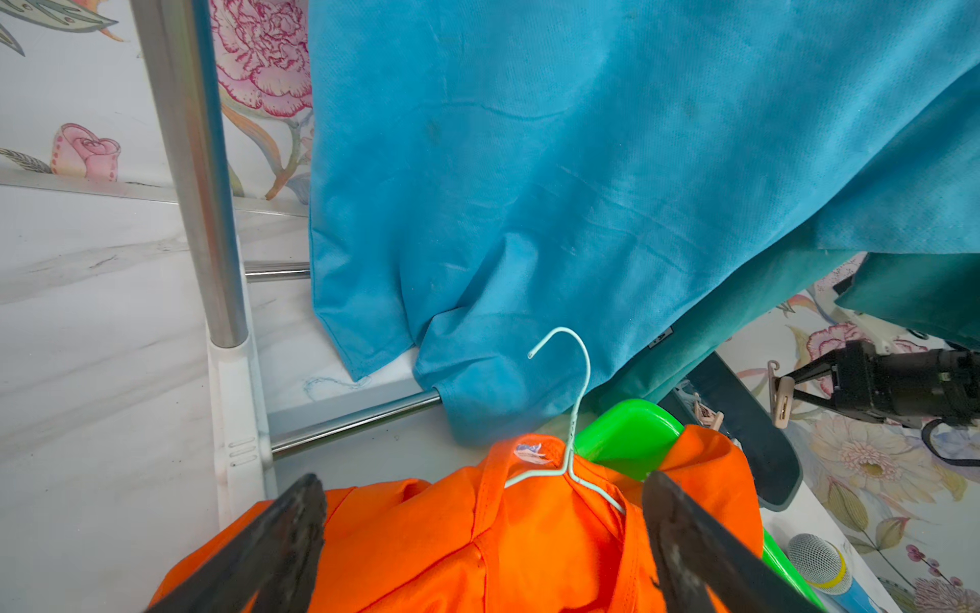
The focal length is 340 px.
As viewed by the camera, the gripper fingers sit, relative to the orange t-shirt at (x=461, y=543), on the right.
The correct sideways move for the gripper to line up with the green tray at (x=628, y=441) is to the right.
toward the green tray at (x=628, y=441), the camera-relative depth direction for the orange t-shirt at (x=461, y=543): farther
